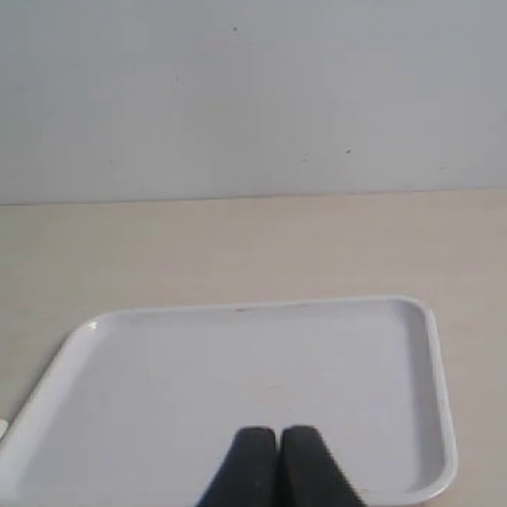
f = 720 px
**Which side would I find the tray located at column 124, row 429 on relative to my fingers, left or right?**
Left, I think.

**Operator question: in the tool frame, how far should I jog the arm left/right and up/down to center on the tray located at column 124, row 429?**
Move the gripper 8.8 cm to the left and 16.4 cm down.

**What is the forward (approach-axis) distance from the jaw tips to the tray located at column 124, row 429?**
I'd say 27.8 cm.

